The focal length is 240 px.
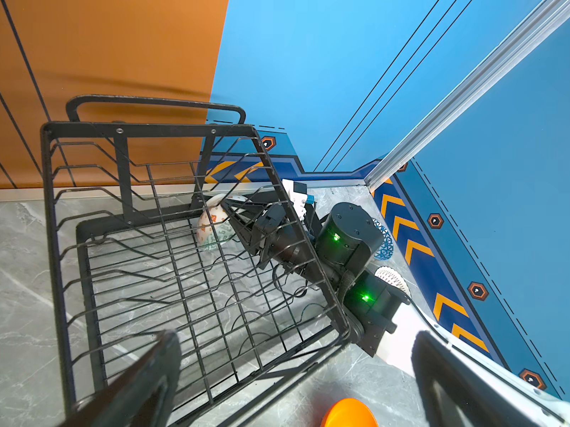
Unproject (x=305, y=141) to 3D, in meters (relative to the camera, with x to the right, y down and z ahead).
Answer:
(0.051, -0.162, 0.566)

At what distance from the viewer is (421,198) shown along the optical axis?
0.711m

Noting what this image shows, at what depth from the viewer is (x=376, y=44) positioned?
1.329 feet

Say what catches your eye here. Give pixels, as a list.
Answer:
- pale green patterned bowl (211,225)

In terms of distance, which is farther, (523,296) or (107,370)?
(523,296)

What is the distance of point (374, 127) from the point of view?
0.613m

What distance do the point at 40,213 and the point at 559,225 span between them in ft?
3.156

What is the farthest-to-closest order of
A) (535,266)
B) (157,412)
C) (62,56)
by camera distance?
(535,266) → (62,56) → (157,412)

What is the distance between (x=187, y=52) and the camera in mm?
327

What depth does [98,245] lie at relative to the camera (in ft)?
1.293

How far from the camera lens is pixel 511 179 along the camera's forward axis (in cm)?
52.7

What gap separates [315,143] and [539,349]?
674mm

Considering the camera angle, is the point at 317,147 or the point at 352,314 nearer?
the point at 352,314

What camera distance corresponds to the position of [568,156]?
17.66 inches

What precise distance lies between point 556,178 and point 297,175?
1.888 feet

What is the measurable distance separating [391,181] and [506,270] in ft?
1.241

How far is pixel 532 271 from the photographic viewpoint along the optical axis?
510mm

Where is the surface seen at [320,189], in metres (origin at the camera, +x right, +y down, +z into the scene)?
(0.106, -0.067, 0.698)
